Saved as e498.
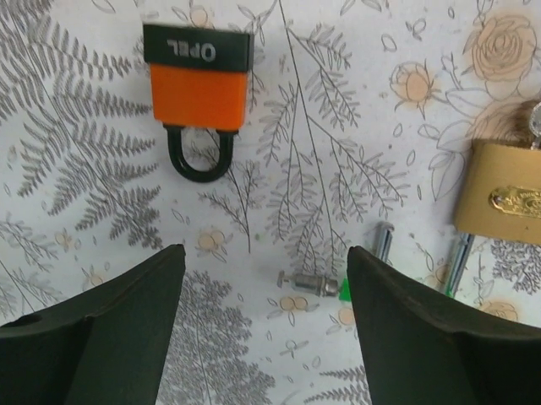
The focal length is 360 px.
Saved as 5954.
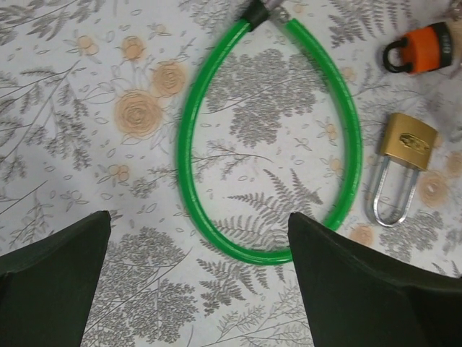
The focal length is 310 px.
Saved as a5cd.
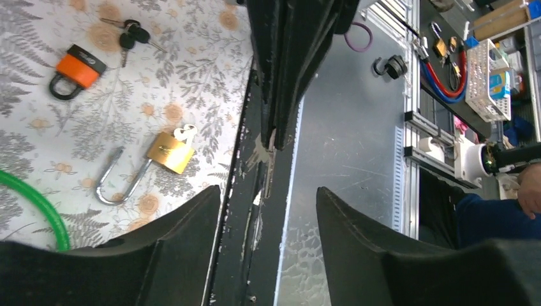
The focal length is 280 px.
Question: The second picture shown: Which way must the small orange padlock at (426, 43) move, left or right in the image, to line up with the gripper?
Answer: left

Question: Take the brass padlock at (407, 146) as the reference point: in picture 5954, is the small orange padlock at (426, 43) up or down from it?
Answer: up

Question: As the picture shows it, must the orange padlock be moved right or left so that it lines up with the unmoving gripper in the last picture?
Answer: right

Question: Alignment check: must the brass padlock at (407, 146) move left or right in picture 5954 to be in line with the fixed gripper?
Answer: left

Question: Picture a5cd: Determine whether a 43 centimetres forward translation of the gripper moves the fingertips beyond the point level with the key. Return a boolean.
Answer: true

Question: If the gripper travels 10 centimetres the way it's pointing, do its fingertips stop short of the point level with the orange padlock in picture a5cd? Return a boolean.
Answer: true

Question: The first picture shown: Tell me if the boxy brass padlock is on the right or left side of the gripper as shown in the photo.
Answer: right

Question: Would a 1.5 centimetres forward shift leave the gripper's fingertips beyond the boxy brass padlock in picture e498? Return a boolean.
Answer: false

